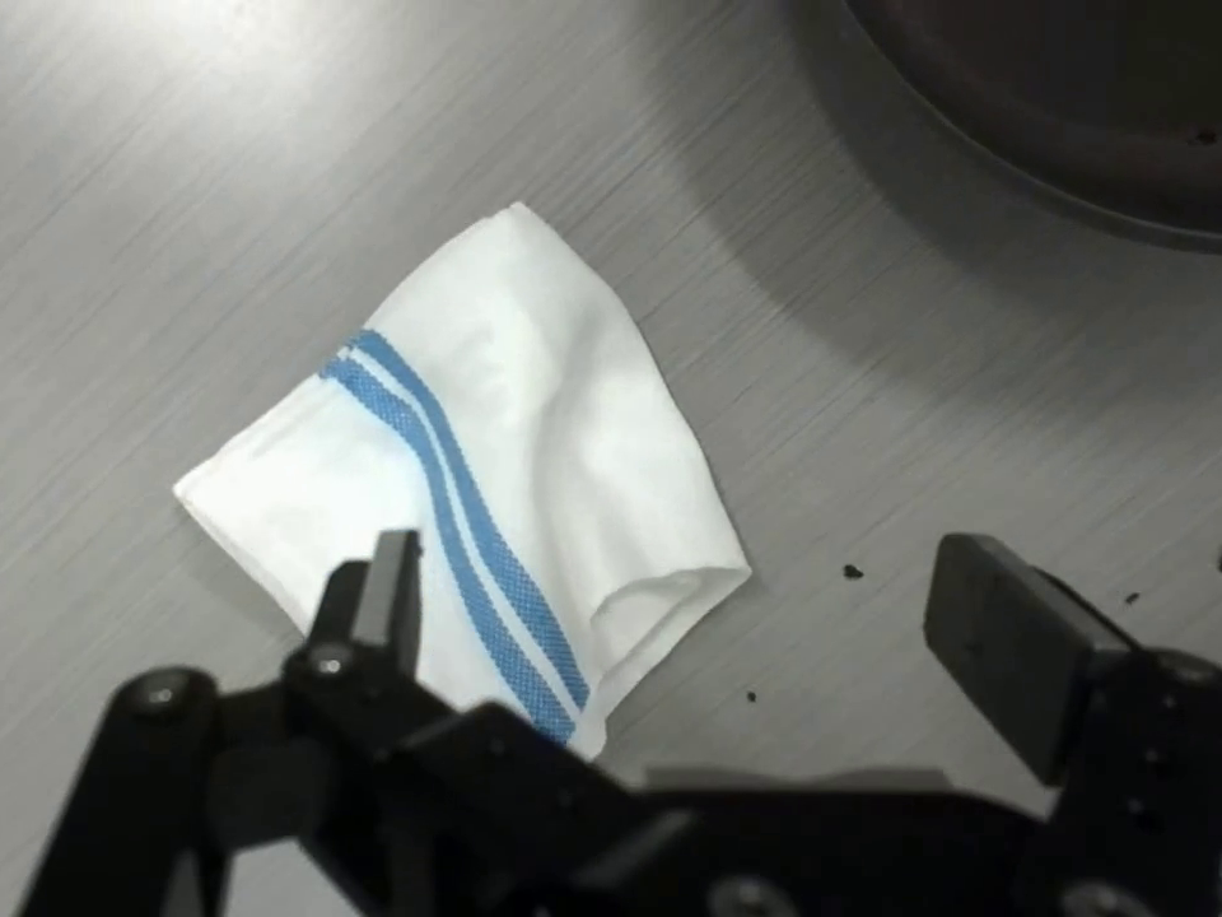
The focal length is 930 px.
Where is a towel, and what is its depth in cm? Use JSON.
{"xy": [486, 431], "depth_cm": 27.6}
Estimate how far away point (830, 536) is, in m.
0.334
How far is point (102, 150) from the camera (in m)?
0.315
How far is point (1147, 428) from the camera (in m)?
0.325
